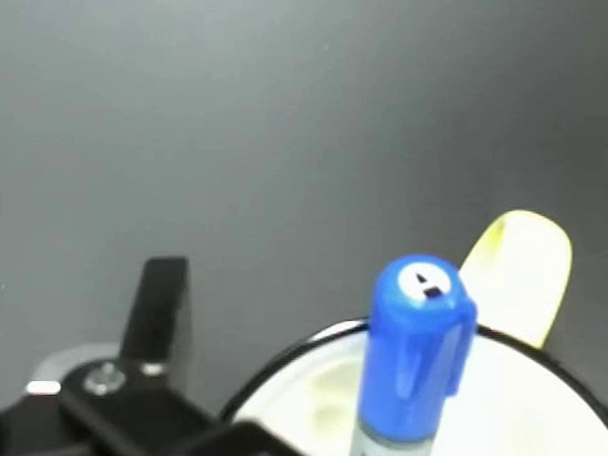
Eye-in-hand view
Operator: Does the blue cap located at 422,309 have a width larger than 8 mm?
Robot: yes
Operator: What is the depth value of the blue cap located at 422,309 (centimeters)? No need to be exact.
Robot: 17
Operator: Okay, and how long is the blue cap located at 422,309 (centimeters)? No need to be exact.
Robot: 4
